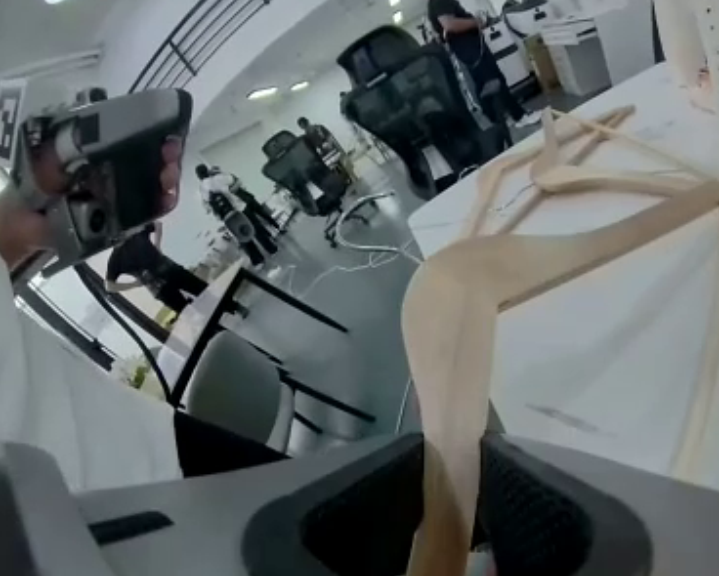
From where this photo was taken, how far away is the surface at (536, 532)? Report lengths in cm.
5.8
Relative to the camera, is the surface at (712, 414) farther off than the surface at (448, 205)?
No.
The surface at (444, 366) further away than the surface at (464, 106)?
No.
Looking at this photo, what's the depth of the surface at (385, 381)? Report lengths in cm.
136.7
